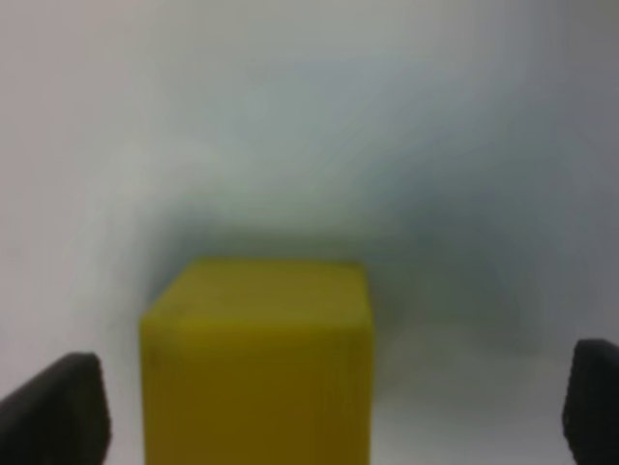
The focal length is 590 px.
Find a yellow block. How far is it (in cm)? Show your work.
Location: (256, 346)
Opposite edges: (142, 362), (371, 362)
Apparent span = 371 - 142 = 229 px
Real span ≈ 3.8 cm
Depth = focal length × real span / apparent span = 590 × 3.8 / 229 = 9.8 cm
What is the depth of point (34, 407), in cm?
9.1
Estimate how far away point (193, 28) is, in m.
0.120
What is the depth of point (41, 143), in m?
0.124
